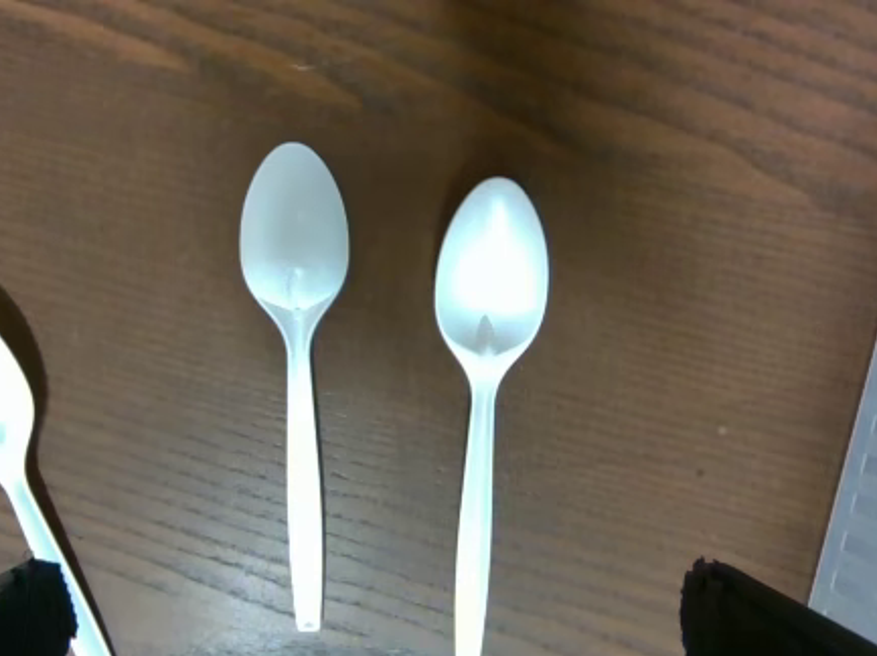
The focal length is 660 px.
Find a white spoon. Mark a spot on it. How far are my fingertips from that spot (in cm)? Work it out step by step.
Where the fingertips would meet: pixel (360, 598), depth ≈ 9.5 cm
White spoon: pixel (292, 213), depth ≈ 22.3 cm
Ahead = object depth − fingertip depth = 22.3 − 9.5 = 12.8 cm
Right of the fingertips ≈ -2.4 cm
Down from the fingertips ≈ -8.5 cm
Total distance = √(ahead² + right² + down²) = √(12.8² + (-2.4)² + (-8.5)²) = 15.6 cm
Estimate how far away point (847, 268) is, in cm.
23.0
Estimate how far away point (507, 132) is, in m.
0.229
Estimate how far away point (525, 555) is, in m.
0.232
